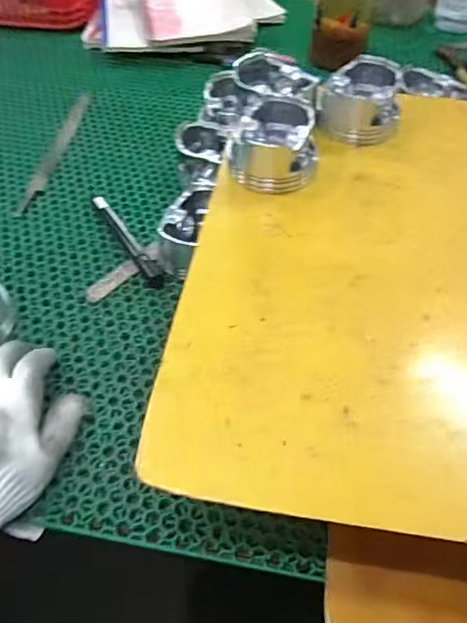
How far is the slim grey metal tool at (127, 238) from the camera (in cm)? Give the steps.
Edges: (98, 195), (162, 286)
True size parallel to the image plane ≈ 11.0 cm
Apparent size = √((162 − 98)² + (286 − 195)²) = 111 px
Focal length ≈ 520 px
Depth = focal length × true size / apparent size = 520 × 11.0 / 111 = 51.5 cm
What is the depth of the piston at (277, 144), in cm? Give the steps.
Edges: (272, 96), (272, 194)
True size parallel to the image plane ≈ 9.4 cm
Apparent size = 194 − 96 = 98 px
Depth = focal length × true size / apparent size = 520 × 9.4 / 98 = 49.9 cm
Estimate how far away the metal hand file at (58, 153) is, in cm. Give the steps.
Edges: (88, 93), (19, 216)
True size parallel to the image plane ≈ 16.6 cm
Apparent size = √((88 − 19)² + (216 − 93)²) = 141 px
Depth = focal length × true size / apparent size = 520 × 16.6 / 141 = 61.2 cm
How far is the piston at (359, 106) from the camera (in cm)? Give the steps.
Edges: (360, 56), (360, 145)
True size parallel to the image plane ≈ 9.3 cm
Apparent size = 145 − 56 = 89 px
Depth = focal length × true size / apparent size = 520 × 9.3 / 89 = 54.3 cm
